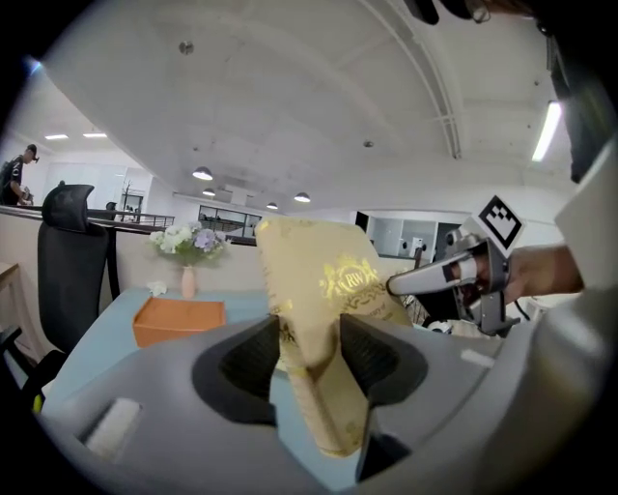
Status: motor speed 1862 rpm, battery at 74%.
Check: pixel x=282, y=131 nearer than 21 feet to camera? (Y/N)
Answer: Y
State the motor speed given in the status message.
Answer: The motor speed is 1862 rpm.
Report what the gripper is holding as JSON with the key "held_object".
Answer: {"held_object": "beige package with gold print"}
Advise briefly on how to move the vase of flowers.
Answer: Grip the vase gently, keep it upright.
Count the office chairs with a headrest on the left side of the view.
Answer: There is one office chair with a headrest.
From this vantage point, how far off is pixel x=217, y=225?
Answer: 20.1 feet
